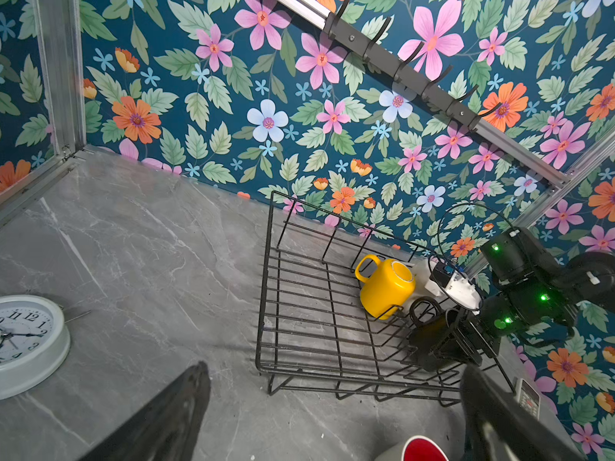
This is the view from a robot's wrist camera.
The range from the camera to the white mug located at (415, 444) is 13.5 inches.
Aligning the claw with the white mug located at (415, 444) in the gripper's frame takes 4.3 inches right and 11.8 inches down.
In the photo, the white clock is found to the left of the gripper.
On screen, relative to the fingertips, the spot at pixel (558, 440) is lower.
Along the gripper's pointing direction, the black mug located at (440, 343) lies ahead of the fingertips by 10.2 inches.
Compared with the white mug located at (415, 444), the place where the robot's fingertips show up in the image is higher.
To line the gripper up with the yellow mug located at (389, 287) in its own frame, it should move 4.2 inches right and 8.5 inches down.
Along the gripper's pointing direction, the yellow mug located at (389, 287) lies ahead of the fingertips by 13.0 inches.
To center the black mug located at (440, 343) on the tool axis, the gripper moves 7.5 inches right and 10.8 inches down.
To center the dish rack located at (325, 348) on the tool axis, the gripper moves 0.5 inches left and 11.3 inches down.
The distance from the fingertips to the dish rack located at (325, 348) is 15.3 inches.
